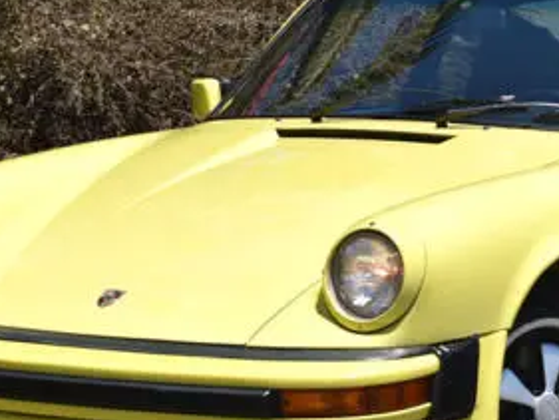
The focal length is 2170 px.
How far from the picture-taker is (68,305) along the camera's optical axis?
5.37m

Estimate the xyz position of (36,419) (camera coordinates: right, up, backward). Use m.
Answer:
(-0.56, -0.49, -5.14)

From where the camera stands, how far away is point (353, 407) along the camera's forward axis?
493 centimetres

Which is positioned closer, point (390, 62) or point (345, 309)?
point (345, 309)

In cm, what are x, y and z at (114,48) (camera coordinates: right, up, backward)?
(-78, 77, -1039)

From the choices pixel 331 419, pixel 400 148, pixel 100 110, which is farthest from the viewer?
pixel 100 110

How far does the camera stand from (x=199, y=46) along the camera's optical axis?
10.7 metres

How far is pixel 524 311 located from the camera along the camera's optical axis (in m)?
5.35

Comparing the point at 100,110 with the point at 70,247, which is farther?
the point at 100,110

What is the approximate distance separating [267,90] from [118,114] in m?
3.61

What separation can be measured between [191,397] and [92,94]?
5.38 m

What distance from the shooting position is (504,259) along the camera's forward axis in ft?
17.2

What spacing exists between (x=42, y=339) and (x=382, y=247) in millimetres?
837

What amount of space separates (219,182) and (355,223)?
69 cm

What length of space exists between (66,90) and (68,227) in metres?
4.44

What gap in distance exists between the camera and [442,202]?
530 centimetres

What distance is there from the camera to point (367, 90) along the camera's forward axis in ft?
21.2

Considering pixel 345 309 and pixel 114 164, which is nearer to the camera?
pixel 345 309

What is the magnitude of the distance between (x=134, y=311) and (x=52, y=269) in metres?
0.41

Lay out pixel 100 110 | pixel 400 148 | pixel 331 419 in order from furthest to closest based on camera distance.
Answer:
1. pixel 100 110
2. pixel 400 148
3. pixel 331 419

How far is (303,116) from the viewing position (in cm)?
651

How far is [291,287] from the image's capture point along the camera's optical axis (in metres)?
5.22

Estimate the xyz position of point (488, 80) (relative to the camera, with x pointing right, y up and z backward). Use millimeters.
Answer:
(610, 378, -6331)
